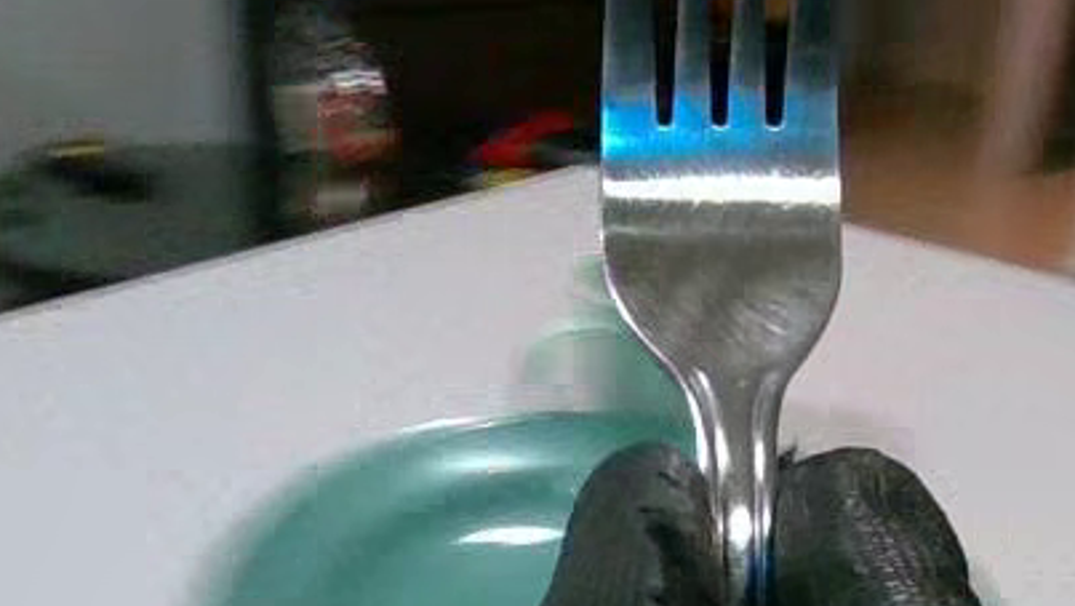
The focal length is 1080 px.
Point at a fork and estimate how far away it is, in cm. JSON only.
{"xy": [721, 212], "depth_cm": 11.5}
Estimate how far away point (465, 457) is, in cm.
37.5
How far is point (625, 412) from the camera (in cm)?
39.5
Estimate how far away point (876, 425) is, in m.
0.491
